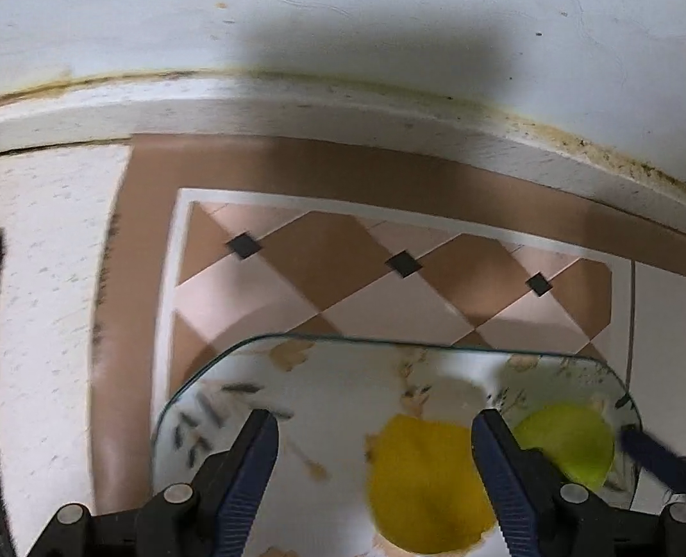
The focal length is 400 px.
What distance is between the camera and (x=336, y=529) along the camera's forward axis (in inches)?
6.90

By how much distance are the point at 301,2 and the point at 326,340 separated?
0.457ft

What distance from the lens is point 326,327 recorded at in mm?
198

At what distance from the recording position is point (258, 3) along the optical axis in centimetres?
12.1

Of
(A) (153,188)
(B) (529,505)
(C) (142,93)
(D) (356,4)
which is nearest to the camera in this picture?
(B) (529,505)

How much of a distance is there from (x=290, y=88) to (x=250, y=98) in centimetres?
2.0

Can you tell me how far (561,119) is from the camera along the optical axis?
16.8 cm

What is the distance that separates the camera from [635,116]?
144 millimetres

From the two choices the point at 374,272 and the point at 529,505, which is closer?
the point at 529,505

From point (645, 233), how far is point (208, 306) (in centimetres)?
29.7

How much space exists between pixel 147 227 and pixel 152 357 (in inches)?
2.74

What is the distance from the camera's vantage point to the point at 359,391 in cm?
18.4

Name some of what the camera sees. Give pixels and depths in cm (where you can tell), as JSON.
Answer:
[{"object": "yellow fruit", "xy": [427, 486], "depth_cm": 15.7}, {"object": "floral glass plate", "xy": [215, 384]}, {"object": "green apple", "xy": [568, 441], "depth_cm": 15.3}]

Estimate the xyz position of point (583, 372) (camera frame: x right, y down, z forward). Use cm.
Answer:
(13.1, 4.9, 18.2)

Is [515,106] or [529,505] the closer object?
[529,505]

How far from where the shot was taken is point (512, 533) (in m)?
0.069

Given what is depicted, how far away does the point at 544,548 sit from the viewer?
55 mm

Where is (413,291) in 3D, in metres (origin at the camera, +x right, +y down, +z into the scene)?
(0.037, 0.007, 0.205)
